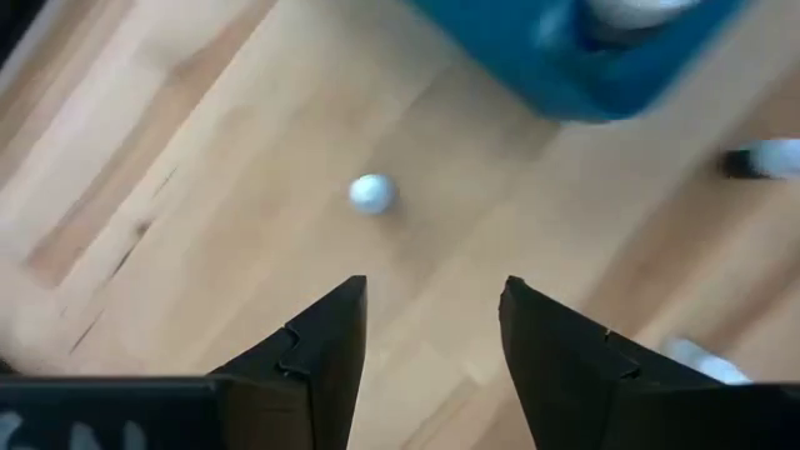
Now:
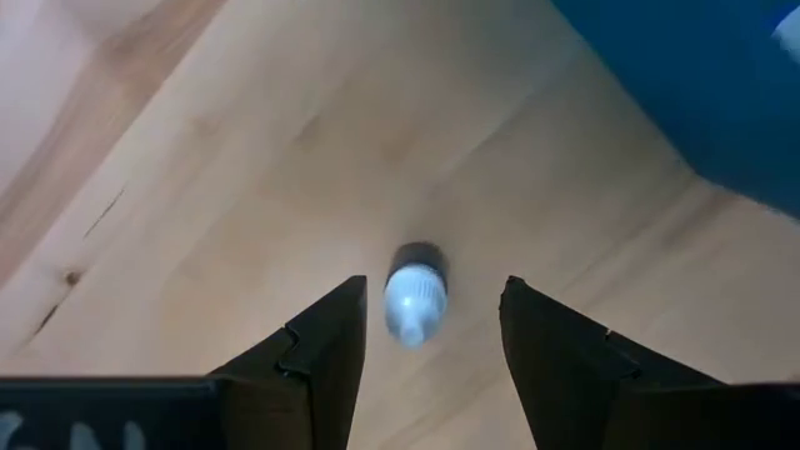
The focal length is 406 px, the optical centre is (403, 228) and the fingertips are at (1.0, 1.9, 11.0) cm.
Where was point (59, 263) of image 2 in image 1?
[133, 218]
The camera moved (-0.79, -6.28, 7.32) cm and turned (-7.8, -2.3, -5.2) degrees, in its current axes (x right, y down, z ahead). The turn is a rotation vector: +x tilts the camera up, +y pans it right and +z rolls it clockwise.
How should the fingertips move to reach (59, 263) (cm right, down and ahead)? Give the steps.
Match in image 1: (133, 218)
Lens distortion: small
Without the rotation = (133, 218) rotated by (7.8, 2.3, 5.2) degrees = (156, 140)
Disparity in y = 140 - 263 = -123 px
Pixels from centre = 140 - 228 = -88 px
Depth = (focal length * move down - pixels from centre * move ahead) / disparity = (406 * (-6.28) - (-88) * 7.32) / (-123) = (-2549.68 - (-644.16)) / (-123) = -1905.52 / (-123) = 15.5 cm
Right of the camera: about -13.3 cm
Down from the camera: about 1.3 cm
Offset = (right, down, depth) - fingertips = (-13.3, 1.3, 15.5) - (1.0, 1.9, 11.0) = (-14.3, -0.6, 4.5) cm
Is that point where the fingertips would close? no
